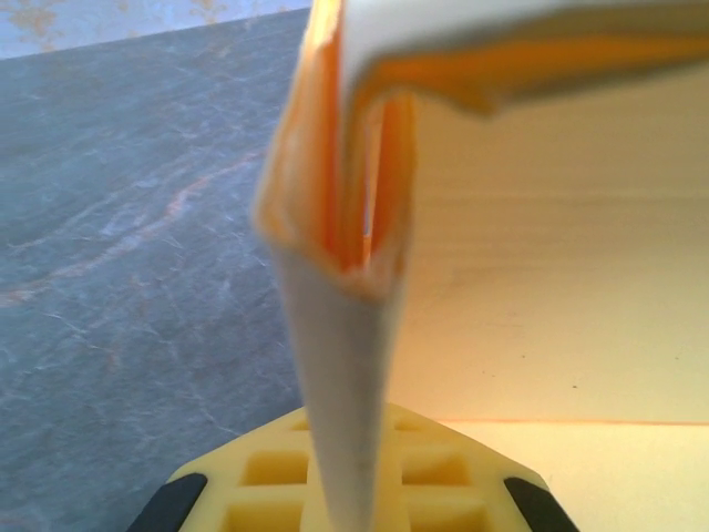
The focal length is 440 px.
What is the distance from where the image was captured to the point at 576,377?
0.330 ft

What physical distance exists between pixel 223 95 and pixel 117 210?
0.124 metres

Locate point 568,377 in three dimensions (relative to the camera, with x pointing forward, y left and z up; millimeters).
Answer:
(101, -51, -26)

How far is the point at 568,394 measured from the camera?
0.105 meters

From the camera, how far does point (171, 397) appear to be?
0.135m

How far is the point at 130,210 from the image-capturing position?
20.5 centimetres

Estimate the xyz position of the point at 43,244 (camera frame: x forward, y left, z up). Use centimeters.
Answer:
(19.0, 13.4, 1.0)

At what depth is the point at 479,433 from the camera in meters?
0.114

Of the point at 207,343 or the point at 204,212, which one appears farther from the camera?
the point at 204,212

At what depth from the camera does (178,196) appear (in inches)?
8.29

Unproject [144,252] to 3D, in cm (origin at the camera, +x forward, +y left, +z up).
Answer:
(18.3, 8.6, 0.6)

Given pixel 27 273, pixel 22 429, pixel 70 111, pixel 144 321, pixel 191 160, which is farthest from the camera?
pixel 70 111

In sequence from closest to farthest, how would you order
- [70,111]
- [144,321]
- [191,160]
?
[144,321] → [191,160] → [70,111]

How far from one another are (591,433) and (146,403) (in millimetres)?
128

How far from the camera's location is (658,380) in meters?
0.101

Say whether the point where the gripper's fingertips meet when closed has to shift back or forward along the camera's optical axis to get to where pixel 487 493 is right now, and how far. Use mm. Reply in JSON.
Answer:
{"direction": "back", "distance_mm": 36}

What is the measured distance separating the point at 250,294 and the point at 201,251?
1.39 inches

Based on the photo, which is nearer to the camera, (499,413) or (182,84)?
(499,413)

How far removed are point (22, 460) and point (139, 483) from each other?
1.44 inches

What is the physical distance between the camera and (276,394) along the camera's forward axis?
13.4 cm

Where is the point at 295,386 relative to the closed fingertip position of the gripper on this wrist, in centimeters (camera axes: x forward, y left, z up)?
(4.2, 1.8, -0.2)

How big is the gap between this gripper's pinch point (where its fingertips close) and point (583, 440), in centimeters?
6.4

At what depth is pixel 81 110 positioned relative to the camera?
286 millimetres

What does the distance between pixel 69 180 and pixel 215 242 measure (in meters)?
0.104

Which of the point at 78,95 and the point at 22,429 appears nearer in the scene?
the point at 22,429

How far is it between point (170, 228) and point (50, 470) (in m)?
0.104

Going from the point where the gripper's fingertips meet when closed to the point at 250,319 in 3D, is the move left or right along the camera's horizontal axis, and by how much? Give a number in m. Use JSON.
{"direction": "left", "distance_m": 0.036}
